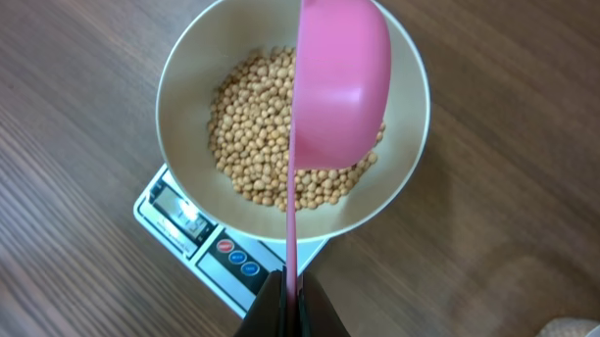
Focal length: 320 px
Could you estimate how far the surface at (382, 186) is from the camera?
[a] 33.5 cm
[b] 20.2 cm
[b] 20.2 cm

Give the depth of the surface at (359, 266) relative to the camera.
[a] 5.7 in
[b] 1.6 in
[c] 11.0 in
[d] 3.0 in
[c] 11.0 in

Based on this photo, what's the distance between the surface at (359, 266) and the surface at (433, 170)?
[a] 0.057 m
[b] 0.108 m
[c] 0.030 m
[b] 0.108 m

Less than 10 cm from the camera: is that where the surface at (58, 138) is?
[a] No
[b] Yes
[a] No

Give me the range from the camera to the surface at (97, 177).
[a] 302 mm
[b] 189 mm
[a] 302 mm

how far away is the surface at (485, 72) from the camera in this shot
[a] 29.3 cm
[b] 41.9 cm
[a] 29.3 cm

